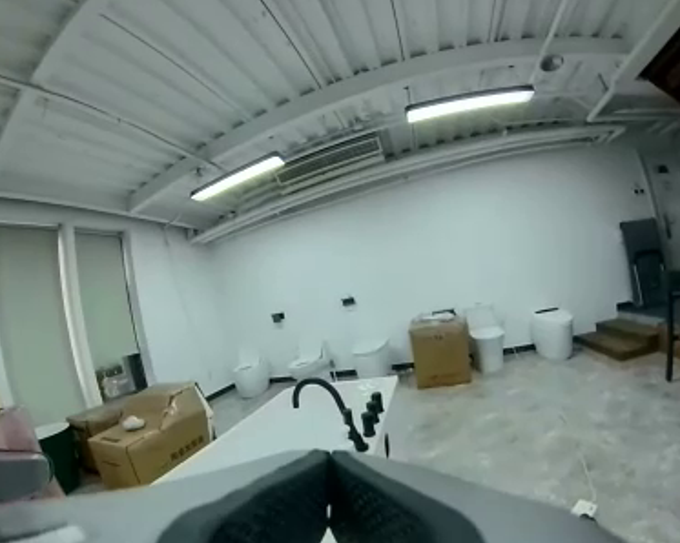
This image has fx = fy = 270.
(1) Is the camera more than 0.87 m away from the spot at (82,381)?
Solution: Yes
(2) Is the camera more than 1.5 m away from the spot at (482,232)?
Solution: Yes
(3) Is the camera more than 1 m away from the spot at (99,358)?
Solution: Yes
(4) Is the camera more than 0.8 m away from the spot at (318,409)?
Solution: Yes
